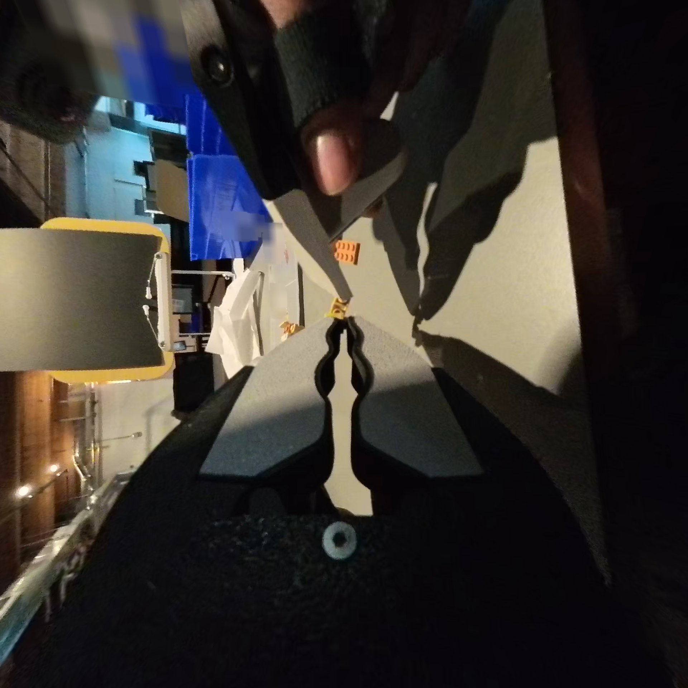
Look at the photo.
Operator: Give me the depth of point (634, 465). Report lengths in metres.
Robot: I'd estimate 0.091 m.
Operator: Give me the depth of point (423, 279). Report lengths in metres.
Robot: I'd estimate 0.163 m.
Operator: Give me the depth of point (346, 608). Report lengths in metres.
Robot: I'd estimate 0.042 m.
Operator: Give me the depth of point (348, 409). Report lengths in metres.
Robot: I'd estimate 0.243 m.
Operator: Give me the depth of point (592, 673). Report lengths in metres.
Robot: I'd estimate 0.037 m.
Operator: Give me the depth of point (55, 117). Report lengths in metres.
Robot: I'd estimate 0.125 m.
